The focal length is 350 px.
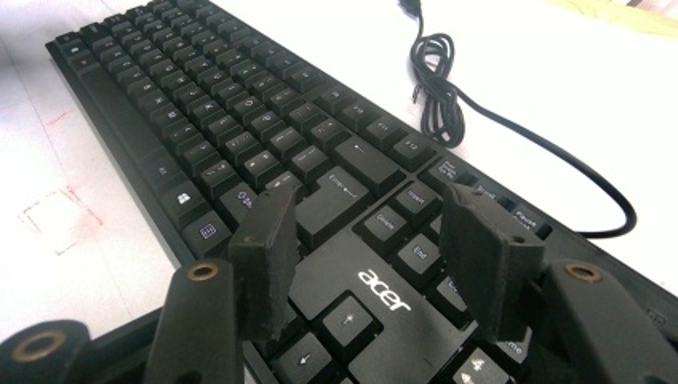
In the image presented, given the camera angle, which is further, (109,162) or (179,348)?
(109,162)

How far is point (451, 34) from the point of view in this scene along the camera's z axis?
0.281 meters

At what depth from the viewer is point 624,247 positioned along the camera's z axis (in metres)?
0.157

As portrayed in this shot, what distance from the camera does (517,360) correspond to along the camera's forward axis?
110 millimetres

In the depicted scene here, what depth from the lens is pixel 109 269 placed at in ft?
0.522

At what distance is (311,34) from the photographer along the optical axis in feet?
0.946

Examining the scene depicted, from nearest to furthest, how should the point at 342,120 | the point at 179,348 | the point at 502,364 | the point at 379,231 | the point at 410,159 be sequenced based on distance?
the point at 179,348 → the point at 502,364 → the point at 379,231 → the point at 410,159 → the point at 342,120

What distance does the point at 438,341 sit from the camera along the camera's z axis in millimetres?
118

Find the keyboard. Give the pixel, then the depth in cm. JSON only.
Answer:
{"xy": [200, 103], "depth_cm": 20.3}

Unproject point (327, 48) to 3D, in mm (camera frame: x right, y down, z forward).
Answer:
(-9, -112, 273)

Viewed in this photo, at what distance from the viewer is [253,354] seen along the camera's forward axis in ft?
0.389

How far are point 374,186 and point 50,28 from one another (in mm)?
353

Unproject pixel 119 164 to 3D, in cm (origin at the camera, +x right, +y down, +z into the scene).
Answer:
(-11.6, -1.4, 18.3)

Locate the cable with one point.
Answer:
(435,88)

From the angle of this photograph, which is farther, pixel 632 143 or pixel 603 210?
pixel 632 143

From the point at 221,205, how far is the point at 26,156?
0.151 metres

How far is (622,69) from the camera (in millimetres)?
244

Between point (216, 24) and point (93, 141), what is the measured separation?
12.2 cm

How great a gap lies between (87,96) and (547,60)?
32.0 centimetres
